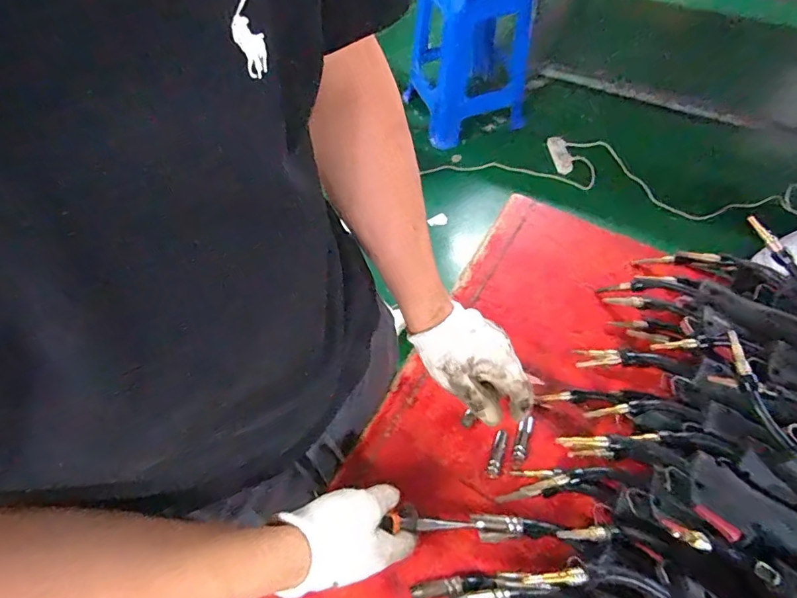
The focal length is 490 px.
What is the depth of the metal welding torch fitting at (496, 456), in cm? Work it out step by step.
Opposite edges: (502, 428), (491, 478)
Actual span ≈ 5.8 cm
Apparent span = sqrt((502 - 491)^2 + (478 - 428)^2) = 51 px
Depth = focal length * actual span / apparent span = 490 * 5.8 / 51 = 55.7 cm
